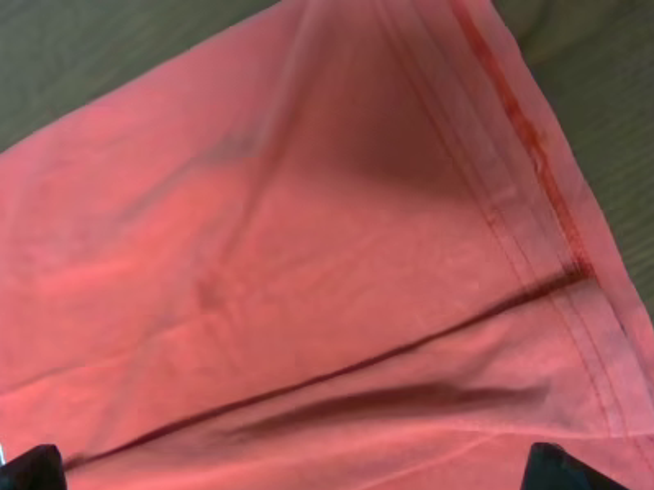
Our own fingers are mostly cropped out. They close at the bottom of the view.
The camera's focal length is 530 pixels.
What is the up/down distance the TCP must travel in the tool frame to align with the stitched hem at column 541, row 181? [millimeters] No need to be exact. up: 17 millimetres
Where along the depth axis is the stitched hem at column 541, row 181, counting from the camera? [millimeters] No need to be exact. about 243 millimetres
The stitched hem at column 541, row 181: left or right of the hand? right
